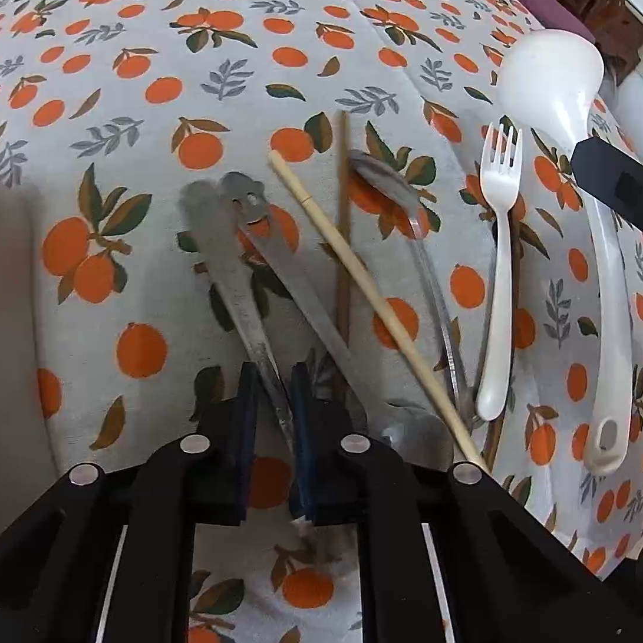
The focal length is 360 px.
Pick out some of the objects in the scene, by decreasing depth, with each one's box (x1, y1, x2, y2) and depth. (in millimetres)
1. white plastic fork: [476, 124, 523, 421], 168 mm
2. metal spoon: [350, 150, 474, 427], 161 mm
3. wooden chopstick: [332, 111, 351, 402], 145 mm
4. wooden chopstick: [483, 219, 522, 472], 130 mm
5. metal spoon: [378, 401, 454, 471], 124 mm

